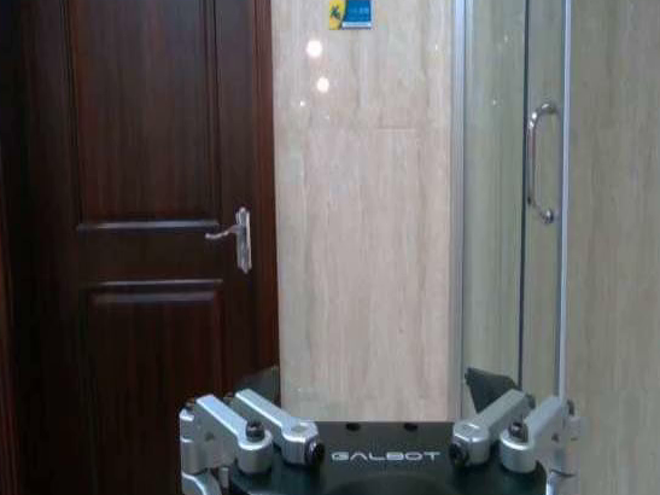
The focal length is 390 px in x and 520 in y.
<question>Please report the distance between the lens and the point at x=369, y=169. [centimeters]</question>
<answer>115.1 centimeters</answer>
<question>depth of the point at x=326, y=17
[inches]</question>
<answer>44.4 inches</answer>
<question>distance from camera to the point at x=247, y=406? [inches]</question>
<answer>5.9 inches</answer>
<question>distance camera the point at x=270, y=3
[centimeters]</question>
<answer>111.3 centimeters</answer>
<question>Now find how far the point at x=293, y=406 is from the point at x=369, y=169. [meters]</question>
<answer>0.579 meters</answer>
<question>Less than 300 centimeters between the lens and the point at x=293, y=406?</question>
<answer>yep</answer>
